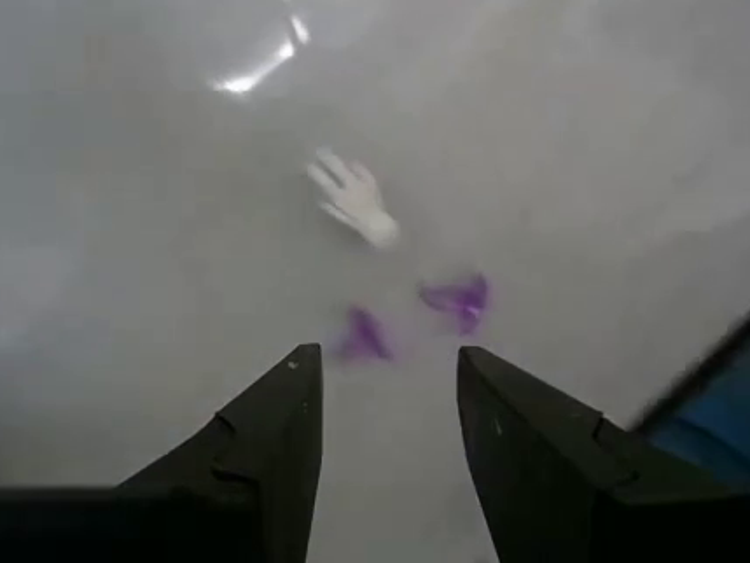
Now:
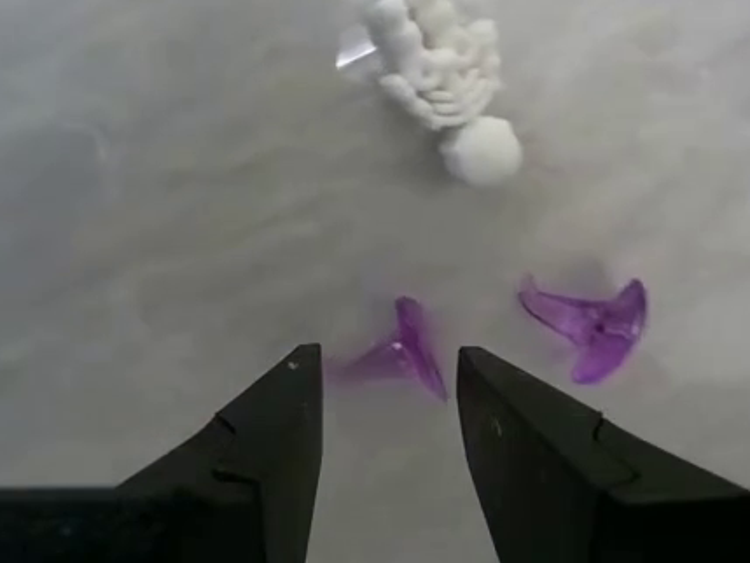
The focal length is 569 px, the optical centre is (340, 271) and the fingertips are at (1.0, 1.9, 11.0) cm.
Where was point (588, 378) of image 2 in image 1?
[466, 331]
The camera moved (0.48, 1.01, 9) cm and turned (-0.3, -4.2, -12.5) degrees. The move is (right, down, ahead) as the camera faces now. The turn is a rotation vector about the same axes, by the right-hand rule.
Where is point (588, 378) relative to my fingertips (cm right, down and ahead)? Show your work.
In image 1: (466, 331)
Lens distortion: small
Without the rotation = (466, 331) rotated by (0.3, 4.2, 12.5) degrees = (494, 360)
Disparity in x = 494 - 588 = -94 px
Pixels from centre = 494 - 340 = 154 px
Depth = (focal length · move right - pixels from centre · move ahead) / disparity = (569 · 0.48 - 154 · 9) / (-94) = (273.12 - 1386) / (-94) = -1112.88 / (-94) = 11.8 cm
Right of the camera = (x - centre x) · depth / focal length = (588 - 340) · 11.8 / 569 = 5.1 cm
Down from the camera = (y - centre y) · depth / focal length = (378 - 271) · 11.8 / 569 = 2.2 cm
From the fingertips = (right, down, depth) - fingertips = (5.1, 2.2, 11.8) - (1.0, 1.9, 11.0) = (4.1, 0.3, 0.8) cm
Is that point where the fingertips would close? maybe
